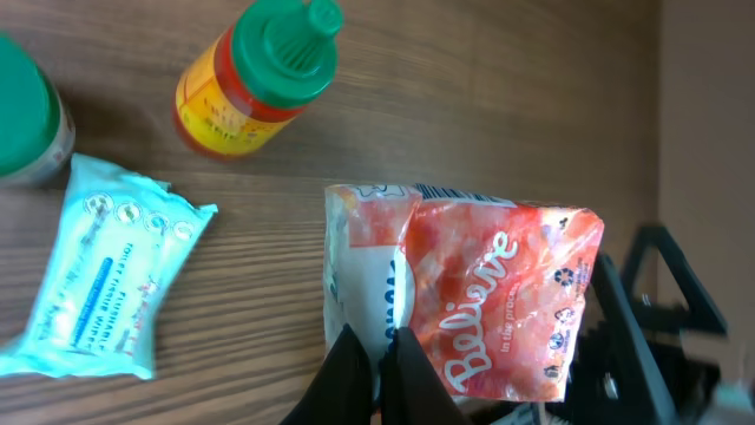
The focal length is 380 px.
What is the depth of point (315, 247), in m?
0.319
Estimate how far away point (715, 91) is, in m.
0.600
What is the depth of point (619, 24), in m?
0.600
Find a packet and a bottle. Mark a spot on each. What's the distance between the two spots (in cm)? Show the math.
Packet: at (132, 226), depth ≈ 22.0 cm
Bottle: at (250, 84), depth ≈ 14.4 cm
Difference in the image plane ≈ 10.9 cm
Depth difference = 22.0 - 14.4 = 7.6 cm
Total distance = √(difference in the image plane² + depth difference²) = √(10.9² + 7.6²) = 13.3 cm
